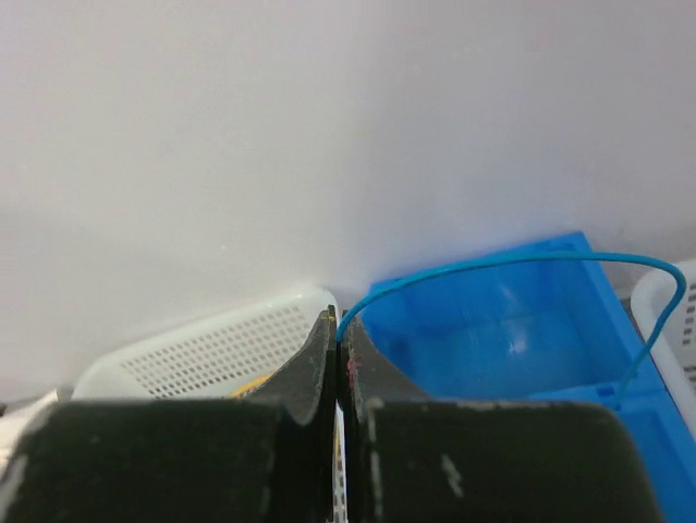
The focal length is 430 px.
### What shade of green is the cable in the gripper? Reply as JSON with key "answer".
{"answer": "The cable isn't green; it's blue."}

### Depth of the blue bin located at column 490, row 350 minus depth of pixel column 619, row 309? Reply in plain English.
The blue bin located at column 490, row 350 is farther by 0.130m.

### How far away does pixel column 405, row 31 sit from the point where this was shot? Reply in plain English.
About 0.266m from the camera.

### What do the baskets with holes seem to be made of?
Plastic

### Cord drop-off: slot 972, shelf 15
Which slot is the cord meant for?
Slot 972

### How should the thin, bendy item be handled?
Grip it gently and avoid kinking it

